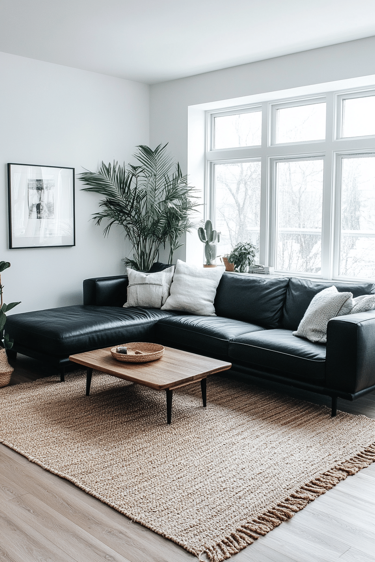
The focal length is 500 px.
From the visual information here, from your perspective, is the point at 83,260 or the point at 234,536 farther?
the point at 83,260

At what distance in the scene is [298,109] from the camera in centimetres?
493

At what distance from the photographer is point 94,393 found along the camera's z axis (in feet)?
11.8

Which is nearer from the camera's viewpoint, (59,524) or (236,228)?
(59,524)

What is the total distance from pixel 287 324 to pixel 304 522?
2158 millimetres

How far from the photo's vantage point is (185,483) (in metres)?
2.37

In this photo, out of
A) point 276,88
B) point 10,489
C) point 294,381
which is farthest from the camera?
point 276,88

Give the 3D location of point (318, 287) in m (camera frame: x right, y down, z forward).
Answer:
(1.05, 0.05, 4.01)

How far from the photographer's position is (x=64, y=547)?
74.8 inches

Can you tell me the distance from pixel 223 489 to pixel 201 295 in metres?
2.37

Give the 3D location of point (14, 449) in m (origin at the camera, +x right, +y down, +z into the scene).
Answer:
(-0.94, 0.91, 2.72)

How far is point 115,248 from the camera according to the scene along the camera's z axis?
223 inches

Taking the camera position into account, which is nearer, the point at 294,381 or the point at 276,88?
the point at 294,381

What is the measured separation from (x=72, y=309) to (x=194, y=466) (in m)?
2.34

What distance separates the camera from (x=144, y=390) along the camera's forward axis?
369 centimetres

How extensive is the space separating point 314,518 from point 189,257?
3.82m

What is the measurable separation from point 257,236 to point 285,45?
1855 mm

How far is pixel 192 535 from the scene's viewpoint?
197cm

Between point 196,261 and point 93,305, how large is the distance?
58.5 inches

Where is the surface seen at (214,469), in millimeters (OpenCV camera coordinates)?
(133, 946, 2516)

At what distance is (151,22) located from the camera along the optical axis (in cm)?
376

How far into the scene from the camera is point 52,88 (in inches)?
192

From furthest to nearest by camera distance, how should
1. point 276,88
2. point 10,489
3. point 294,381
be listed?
1. point 276,88
2. point 294,381
3. point 10,489
